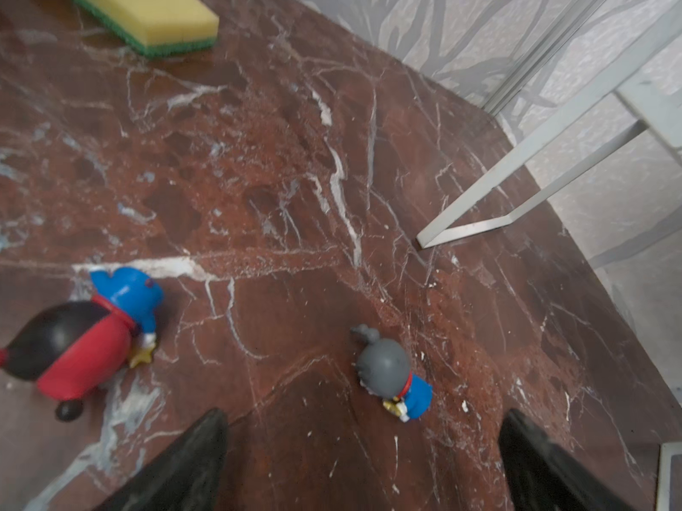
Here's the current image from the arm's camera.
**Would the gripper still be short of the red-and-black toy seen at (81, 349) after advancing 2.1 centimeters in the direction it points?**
no

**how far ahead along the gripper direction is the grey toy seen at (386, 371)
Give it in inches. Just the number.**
1.8

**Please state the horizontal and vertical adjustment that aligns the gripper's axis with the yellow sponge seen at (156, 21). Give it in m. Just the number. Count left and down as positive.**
[0.132, -0.133]

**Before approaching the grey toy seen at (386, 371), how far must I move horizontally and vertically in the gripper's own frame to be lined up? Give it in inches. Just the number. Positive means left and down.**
[-0.6, 1.1]

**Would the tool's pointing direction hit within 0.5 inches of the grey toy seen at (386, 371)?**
no

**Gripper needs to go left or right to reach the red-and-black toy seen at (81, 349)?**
left

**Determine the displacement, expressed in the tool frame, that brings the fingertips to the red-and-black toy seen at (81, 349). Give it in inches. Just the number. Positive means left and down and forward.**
[3.5, -0.9, 0.3]

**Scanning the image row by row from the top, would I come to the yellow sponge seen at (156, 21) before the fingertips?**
yes

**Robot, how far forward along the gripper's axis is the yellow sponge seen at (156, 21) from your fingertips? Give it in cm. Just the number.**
17.6

